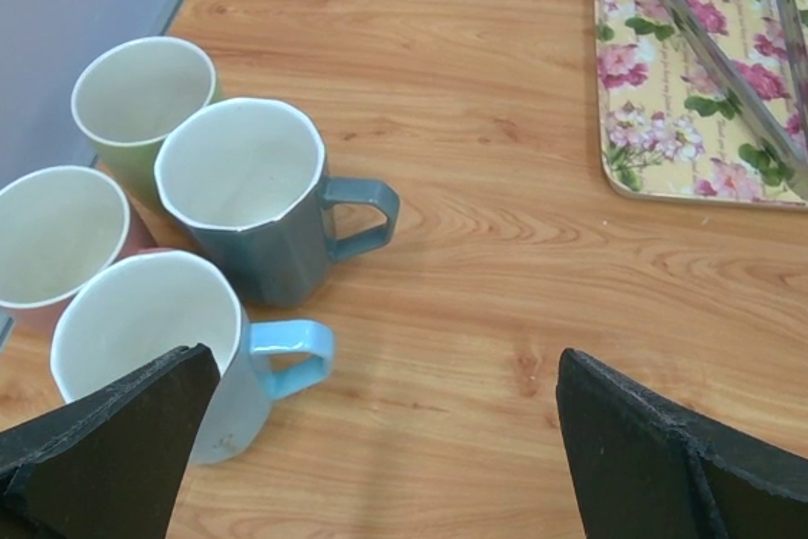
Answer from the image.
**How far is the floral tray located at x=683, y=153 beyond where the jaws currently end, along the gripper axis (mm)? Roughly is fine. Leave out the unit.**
257

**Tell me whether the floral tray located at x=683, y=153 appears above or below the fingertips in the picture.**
above

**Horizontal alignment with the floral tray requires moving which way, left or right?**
right

